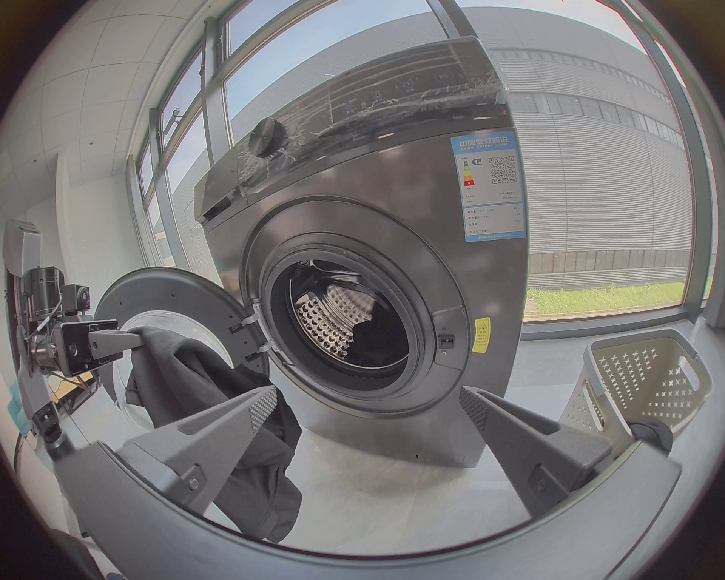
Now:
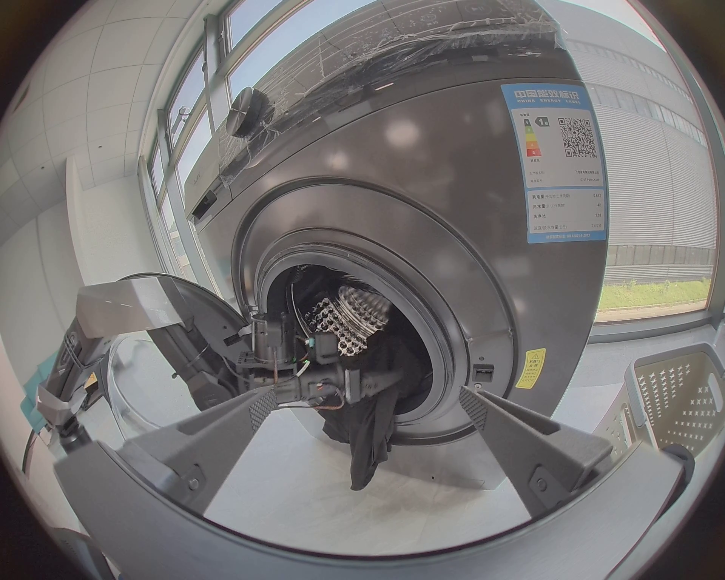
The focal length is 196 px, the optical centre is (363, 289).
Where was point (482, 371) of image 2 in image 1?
[446, 340]
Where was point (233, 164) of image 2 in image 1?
[252, 178]
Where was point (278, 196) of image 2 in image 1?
[288, 207]
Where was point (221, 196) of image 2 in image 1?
[237, 203]
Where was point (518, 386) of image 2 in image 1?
[474, 351]
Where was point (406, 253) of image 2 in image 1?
[385, 251]
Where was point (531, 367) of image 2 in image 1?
[481, 333]
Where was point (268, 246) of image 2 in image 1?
[276, 246]
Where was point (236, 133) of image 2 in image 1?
[259, 154]
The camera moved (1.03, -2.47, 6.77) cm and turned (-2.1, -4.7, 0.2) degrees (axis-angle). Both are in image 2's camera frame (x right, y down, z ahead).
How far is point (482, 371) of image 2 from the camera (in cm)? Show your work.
Match in image 1: (446, 340)
Lens distortion: too large to triangulate
Depth ≈ 17.5 cm
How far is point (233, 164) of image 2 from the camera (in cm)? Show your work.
Match in image 1: (252, 178)
Lens distortion: too large to triangulate
Depth ≈ 18.5 cm
